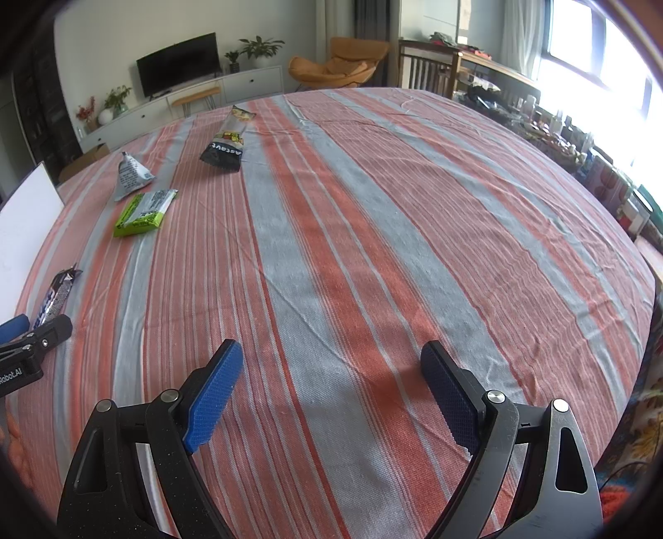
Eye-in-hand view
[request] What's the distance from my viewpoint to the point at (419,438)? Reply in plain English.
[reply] From the lens, the point at (419,438) is about 3.6 in away.
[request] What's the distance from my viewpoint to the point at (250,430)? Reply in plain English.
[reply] From the lens, the point at (250,430) is about 3.8 in away.
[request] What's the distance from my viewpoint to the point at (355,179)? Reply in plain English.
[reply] From the lens, the point at (355,179) is about 8.5 in away.
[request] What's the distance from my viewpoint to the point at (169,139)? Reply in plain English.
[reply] From the lens, the point at (169,139) is about 13.4 in away.
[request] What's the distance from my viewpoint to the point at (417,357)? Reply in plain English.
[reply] From the lens, the point at (417,357) is about 4.6 in away.
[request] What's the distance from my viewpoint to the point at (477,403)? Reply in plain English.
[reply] From the lens, the point at (477,403) is about 2.5 in away.
